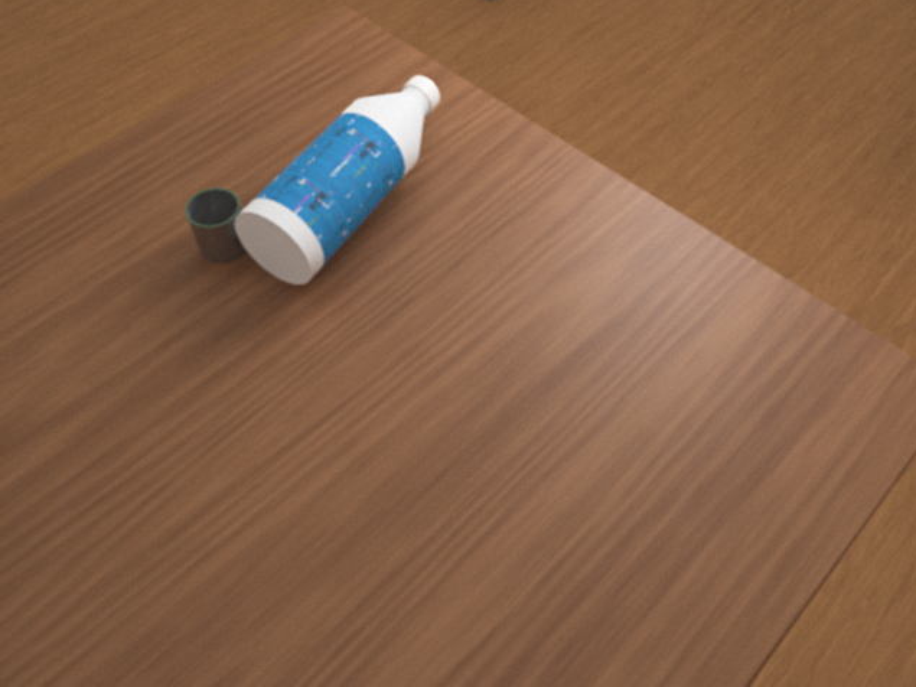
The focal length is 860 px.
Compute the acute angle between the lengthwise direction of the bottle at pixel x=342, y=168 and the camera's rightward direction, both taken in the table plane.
59°

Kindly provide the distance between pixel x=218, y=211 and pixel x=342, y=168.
0.110 metres

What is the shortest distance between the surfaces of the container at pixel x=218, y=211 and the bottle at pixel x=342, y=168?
0.004 metres

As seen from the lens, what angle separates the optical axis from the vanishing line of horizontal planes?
55°

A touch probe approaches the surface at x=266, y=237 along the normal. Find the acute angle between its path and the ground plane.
0°

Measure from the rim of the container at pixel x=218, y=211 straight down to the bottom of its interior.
0.034 metres

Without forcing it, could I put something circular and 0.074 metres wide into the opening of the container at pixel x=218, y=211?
no

